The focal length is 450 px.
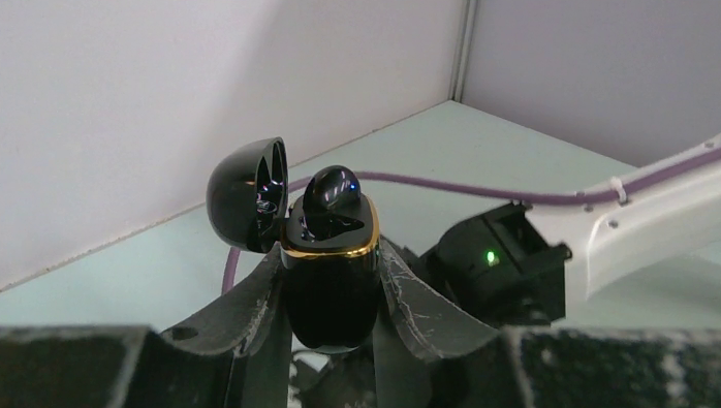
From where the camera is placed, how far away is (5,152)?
0.504 metres

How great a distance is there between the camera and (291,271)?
101mm

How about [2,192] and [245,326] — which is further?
[2,192]

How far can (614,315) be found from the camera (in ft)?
1.856

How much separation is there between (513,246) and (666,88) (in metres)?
0.739

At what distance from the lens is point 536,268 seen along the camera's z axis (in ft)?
0.930

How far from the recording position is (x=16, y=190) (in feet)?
1.737

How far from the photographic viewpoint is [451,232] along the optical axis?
1.070 feet

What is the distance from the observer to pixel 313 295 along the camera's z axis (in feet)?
0.314

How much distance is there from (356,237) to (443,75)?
1.047 meters

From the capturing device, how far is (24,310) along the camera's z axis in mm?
530

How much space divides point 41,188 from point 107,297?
0.165 metres

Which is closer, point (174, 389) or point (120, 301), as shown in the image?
point (174, 389)

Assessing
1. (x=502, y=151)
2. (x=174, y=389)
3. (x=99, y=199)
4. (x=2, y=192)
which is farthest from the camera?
(x=502, y=151)

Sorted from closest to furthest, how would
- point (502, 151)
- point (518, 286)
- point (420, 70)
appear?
point (518, 286), point (502, 151), point (420, 70)

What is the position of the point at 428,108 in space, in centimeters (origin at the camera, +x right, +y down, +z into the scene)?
(16.3, -23.1, 108.1)

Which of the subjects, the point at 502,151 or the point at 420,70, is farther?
the point at 420,70

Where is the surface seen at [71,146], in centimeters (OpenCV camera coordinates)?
(-37.4, -7.5, 55.4)

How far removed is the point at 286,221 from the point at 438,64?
39.94 inches

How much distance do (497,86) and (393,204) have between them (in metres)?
0.504

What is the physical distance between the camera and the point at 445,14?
986 mm

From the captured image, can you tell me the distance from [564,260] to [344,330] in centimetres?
22.6

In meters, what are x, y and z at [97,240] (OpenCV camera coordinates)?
(-0.385, 0.053, 0.632)
